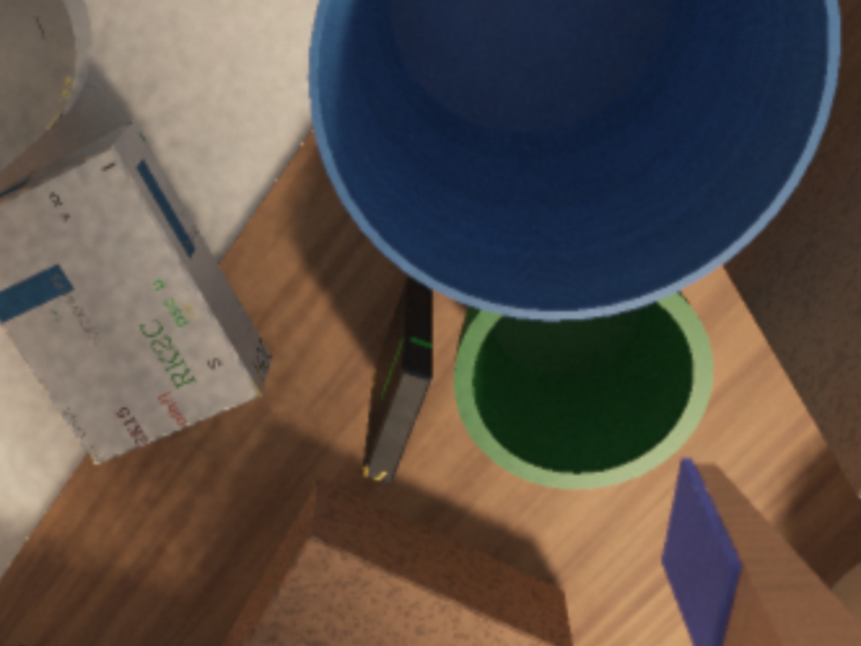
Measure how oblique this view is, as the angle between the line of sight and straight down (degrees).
25

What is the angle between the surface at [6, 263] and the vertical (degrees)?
90

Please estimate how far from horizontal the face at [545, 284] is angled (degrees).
89

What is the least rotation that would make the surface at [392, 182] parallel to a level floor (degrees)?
87

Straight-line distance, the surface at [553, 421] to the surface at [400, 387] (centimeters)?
6

